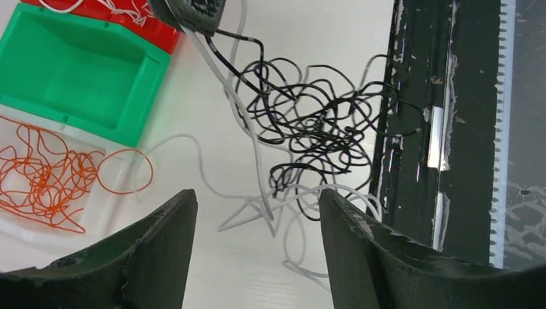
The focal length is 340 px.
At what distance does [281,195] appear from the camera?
1.243ft

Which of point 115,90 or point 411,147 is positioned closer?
point 411,147

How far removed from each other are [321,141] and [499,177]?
7.41 inches

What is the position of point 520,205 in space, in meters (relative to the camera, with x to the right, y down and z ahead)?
(0.252, 0.052, 0.349)

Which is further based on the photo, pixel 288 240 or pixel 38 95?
pixel 38 95

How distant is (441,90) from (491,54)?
7.1cm

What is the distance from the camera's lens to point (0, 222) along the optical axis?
325 mm

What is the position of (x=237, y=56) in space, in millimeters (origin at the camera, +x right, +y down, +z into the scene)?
(-44, -123, 421)

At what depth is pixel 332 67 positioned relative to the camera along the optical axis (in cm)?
40.4

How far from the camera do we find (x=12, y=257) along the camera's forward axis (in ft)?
1.30

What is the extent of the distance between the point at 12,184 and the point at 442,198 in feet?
1.65

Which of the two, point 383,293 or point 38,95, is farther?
point 38,95

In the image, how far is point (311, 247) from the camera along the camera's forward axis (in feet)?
1.20

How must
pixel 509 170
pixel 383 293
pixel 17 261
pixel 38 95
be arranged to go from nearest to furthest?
pixel 383 293, pixel 509 170, pixel 17 261, pixel 38 95

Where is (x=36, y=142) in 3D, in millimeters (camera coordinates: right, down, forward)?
(-299, -16, 411)

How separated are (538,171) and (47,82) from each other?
0.59m

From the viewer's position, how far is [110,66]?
0.43m

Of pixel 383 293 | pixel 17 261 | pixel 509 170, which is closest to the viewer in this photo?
pixel 383 293

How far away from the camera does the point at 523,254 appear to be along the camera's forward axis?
339mm

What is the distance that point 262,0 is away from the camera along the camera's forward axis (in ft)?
1.42

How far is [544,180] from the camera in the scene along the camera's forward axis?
0.35m

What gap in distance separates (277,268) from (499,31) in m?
0.37

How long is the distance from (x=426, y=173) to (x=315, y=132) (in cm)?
12.7
